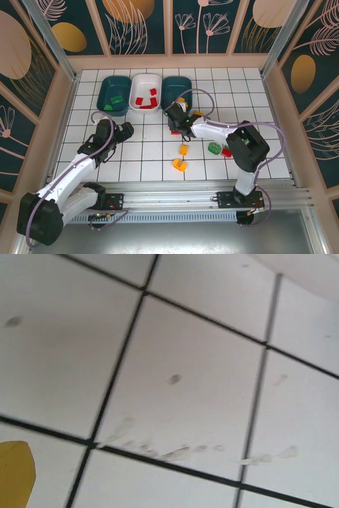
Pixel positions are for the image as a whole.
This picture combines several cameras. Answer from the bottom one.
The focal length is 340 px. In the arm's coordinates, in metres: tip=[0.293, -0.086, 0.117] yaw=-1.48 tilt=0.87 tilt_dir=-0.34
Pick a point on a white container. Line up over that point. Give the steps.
White container: at (321, 259)
Spot straight below the gripper: (110, 450)
Error right in the picture ≈ 0.123 m
Error up in the picture ≈ 0.125 m
Picture right, in the arm's axes = (cos(yaw), sin(yaw)) = (cos(-1.48), sin(-1.48)) = (0.091, -0.996)
Picture up, in the arm's axes = (-sin(yaw), cos(yaw)) = (0.996, 0.091)
Move = error right · picture right + error up · picture up = 0.123 · (0.091, -0.996) + 0.125 · (0.996, 0.091) = (0.136, -0.111) m
Goal = tip + move = (0.293, -0.086) + (0.136, -0.111) = (0.429, -0.197) m
Distance to move = √(0.136² + (-0.111)²) = 0.176 m
Lined up before moving (within 0.02 m)? 0.176 ≥ 0.02, so no
